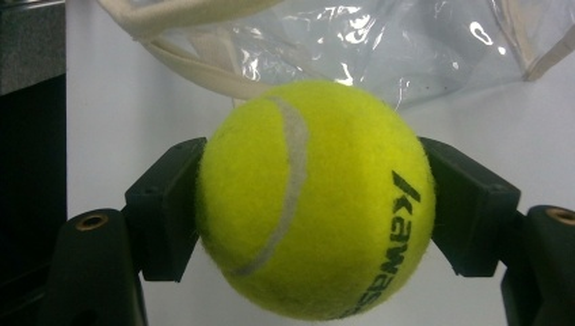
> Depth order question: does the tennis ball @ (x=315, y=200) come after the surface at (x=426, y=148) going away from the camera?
No.
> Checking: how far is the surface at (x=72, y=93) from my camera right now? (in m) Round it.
~0.26 m.
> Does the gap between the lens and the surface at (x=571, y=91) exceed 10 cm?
Yes.
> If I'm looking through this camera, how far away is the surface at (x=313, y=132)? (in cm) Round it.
~7 cm.
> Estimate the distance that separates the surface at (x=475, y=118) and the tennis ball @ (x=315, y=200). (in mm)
~228 mm.
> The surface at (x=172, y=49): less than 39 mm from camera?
No.
